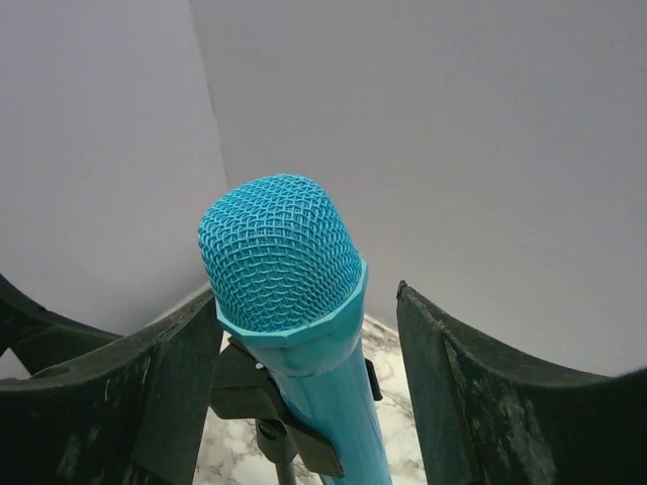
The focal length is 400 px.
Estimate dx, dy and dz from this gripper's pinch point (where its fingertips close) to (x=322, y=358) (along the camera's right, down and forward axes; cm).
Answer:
(0.5, 1.5, -2.8)

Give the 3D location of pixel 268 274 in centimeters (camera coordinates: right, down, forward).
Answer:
(-1.5, 0.8, 10.4)

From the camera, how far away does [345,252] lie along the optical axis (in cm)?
11.5

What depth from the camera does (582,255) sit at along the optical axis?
355mm

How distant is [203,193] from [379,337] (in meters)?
0.351

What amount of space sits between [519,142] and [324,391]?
30.0cm

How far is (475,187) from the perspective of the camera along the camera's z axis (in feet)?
1.274

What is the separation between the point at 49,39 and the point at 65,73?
3.2 centimetres

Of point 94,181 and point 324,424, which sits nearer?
point 324,424

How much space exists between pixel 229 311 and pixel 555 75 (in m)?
0.312

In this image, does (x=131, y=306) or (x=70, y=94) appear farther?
(x=131, y=306)

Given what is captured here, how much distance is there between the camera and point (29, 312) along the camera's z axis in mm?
246

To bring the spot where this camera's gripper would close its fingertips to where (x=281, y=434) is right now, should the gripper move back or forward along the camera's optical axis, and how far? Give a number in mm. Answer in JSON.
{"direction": "forward", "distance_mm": 48}

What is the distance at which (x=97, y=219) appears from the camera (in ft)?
1.662

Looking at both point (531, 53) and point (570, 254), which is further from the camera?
point (570, 254)

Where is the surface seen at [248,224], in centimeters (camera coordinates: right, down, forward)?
(-2.1, -0.5, 10.5)

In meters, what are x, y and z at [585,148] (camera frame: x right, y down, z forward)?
(0.205, -0.076, 0.310)

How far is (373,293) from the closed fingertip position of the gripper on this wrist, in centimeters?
43.7

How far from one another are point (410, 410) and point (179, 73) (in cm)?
52.5

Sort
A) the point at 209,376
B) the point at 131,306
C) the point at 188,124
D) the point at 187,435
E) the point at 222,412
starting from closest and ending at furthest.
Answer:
the point at 187,435 < the point at 209,376 < the point at 222,412 < the point at 188,124 < the point at 131,306

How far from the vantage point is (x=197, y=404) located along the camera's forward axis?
117 mm

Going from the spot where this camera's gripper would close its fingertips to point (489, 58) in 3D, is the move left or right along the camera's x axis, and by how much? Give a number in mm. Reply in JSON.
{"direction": "right", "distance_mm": 140}

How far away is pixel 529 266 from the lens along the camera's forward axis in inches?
15.54

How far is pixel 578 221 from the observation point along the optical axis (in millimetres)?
342

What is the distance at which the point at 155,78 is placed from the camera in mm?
496

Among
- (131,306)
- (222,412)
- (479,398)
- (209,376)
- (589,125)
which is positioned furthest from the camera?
(131,306)

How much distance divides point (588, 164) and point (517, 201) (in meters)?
0.068
